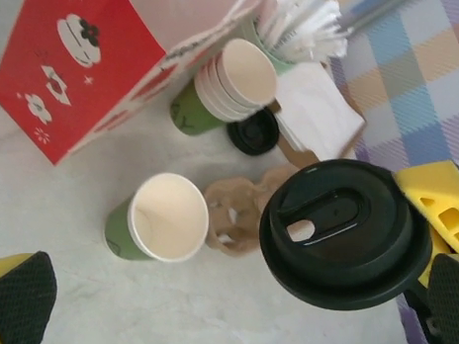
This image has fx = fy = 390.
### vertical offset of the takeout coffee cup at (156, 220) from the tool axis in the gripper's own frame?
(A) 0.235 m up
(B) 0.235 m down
(B) 0.235 m down

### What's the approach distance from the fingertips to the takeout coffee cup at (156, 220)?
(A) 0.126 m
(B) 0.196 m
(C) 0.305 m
(C) 0.305 m

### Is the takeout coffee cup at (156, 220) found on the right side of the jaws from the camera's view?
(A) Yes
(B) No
(B) No

